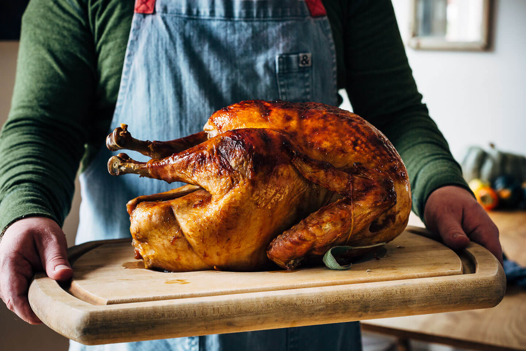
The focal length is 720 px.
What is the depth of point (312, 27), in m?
1.062
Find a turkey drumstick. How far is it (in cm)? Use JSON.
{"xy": [149, 146], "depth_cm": 87.1}
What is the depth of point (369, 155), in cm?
83.7
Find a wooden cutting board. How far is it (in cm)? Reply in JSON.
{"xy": [257, 297], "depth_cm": 71.8}
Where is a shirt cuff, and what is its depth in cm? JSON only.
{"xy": [435, 182], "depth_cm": 99.2}
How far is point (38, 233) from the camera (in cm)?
83.3
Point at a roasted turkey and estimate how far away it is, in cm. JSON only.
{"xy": [264, 189], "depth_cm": 80.2}
